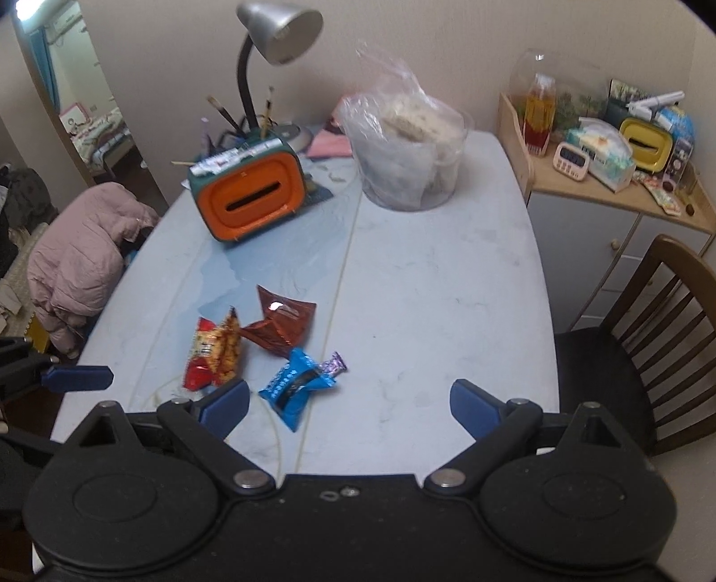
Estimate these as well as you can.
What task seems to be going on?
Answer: Picking up small wrapped snacks
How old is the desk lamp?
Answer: Can't tell from the photo
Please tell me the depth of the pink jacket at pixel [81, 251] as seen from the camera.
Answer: around 31.0 in
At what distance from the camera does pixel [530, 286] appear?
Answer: around 17.8 in
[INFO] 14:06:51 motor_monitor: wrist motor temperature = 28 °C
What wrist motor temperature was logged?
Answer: The logged wrist motor temperature was 28 °C.
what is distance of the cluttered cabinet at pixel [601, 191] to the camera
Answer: around 20.7 in
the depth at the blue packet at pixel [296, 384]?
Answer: around 14.9 in
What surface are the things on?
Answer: A white marbled table
